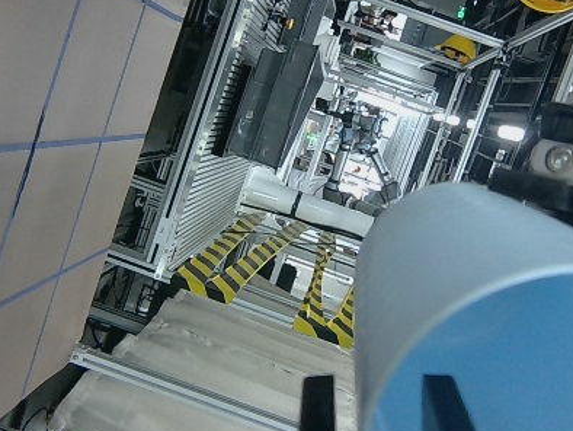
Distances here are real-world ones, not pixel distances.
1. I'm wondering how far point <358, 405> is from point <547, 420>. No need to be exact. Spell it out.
Nine centimetres
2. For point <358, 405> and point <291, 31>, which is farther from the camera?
Point <291, 31>
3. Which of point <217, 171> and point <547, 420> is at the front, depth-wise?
Point <547, 420>
